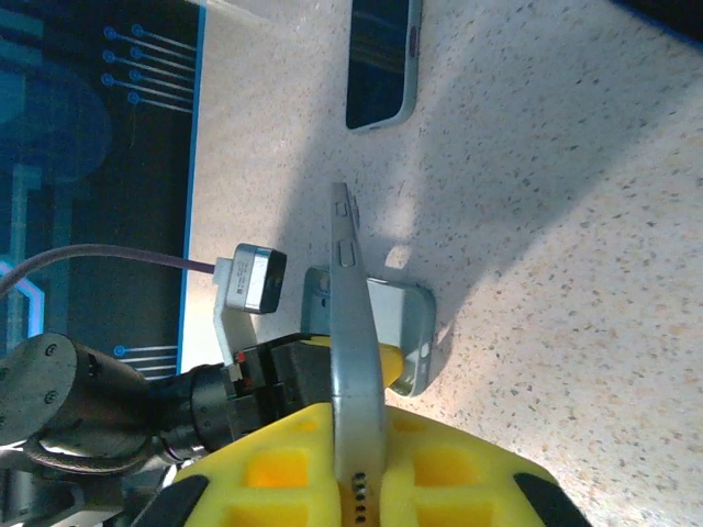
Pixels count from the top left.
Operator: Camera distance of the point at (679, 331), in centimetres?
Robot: 17.3
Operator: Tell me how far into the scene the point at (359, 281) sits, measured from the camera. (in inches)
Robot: 3.6
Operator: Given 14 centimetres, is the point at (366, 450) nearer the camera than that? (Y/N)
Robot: Y.
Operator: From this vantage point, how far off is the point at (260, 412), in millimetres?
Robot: 234
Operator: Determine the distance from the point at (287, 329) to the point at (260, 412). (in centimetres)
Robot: 20.4
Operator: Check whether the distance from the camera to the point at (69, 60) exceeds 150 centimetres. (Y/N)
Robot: N.
